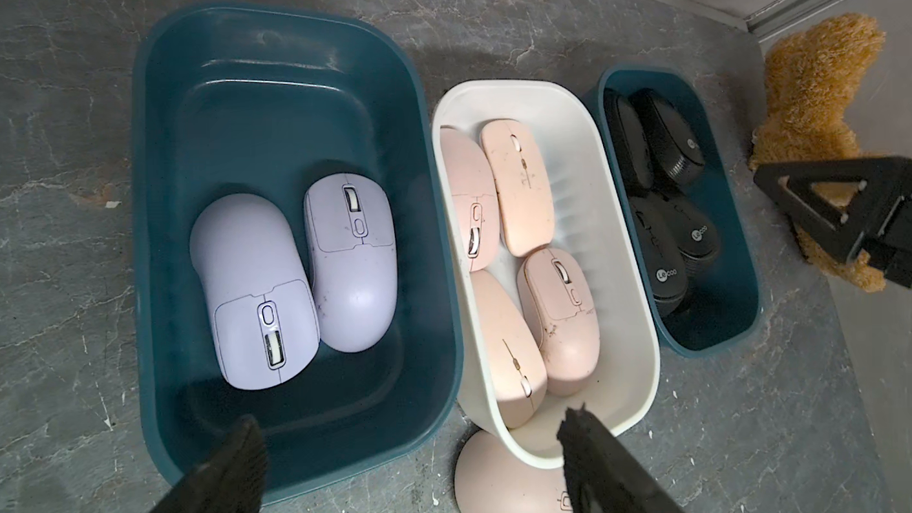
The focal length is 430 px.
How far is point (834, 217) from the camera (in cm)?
28.0
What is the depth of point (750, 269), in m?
0.412
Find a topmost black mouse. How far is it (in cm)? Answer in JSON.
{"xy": [669, 134], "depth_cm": 40.7}
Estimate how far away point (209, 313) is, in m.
0.243
